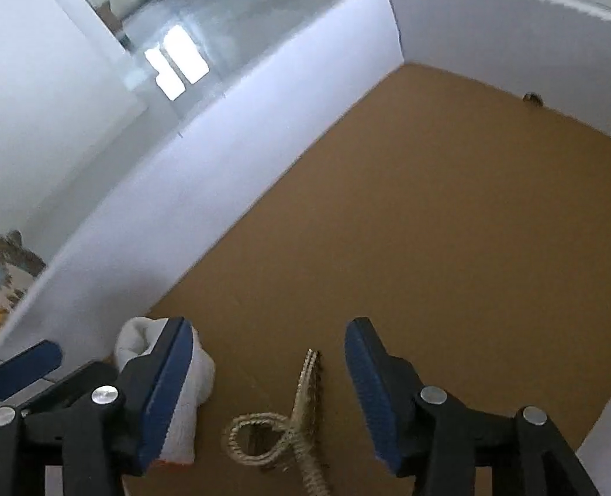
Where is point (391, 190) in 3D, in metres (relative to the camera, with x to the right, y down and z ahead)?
(0.064, -0.042, 0.259)

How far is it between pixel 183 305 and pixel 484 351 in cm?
22.0

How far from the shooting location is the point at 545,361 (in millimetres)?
163

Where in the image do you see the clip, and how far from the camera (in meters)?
(295,427), 0.191 meters

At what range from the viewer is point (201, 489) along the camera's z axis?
0.19 metres

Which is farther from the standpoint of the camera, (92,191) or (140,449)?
(92,191)

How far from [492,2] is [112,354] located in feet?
1.40

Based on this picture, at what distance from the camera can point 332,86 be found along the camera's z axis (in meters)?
0.30

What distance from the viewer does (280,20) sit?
1920 millimetres

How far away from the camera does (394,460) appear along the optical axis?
0.07 metres

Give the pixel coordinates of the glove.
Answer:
(195, 376)

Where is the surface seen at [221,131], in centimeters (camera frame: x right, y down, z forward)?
(-5.9, -8.4, 24.5)

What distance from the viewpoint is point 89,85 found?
4.889ft

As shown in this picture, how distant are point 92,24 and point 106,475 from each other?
323.8 cm

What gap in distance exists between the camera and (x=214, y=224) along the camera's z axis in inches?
11.22

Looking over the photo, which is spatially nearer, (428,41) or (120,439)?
(120,439)

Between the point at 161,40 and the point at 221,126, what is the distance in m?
3.07

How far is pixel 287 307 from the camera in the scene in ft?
0.80
